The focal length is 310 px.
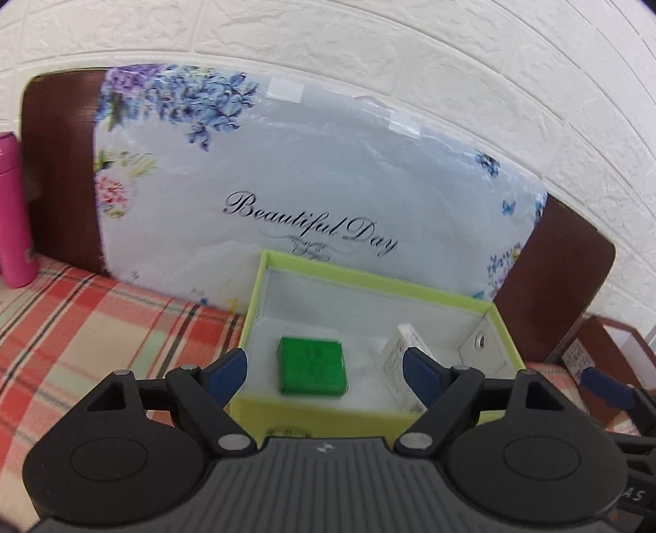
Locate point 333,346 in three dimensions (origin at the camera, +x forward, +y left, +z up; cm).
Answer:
(30.4, -0.5, -8.1)

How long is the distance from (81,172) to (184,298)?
7.81 inches

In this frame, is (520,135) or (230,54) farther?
(520,135)

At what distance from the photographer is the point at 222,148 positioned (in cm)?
24.9

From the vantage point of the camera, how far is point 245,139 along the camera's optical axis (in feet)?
0.809

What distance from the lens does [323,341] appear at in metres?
0.307

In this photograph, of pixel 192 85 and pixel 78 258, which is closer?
pixel 192 85

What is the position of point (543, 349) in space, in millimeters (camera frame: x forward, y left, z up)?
(409, -361, -134)

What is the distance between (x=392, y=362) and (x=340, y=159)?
203mm

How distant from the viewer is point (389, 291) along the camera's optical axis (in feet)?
1.057

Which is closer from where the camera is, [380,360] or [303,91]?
[303,91]

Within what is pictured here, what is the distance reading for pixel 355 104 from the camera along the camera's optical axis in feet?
0.783

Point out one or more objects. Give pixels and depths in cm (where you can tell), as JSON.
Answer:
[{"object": "plaid cloth", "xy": [80, 328], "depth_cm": 24.5}, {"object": "lime-edged storage box", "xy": [372, 415], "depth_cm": 18.6}, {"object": "green box", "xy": [312, 366], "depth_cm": 28.3}, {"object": "pink bottle", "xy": [13, 212]}]

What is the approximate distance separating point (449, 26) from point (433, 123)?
4.11 inches

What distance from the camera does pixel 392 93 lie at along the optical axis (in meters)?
0.248

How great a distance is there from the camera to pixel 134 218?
0.281 metres

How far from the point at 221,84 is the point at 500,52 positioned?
26.8cm

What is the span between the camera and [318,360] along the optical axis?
29.0 cm
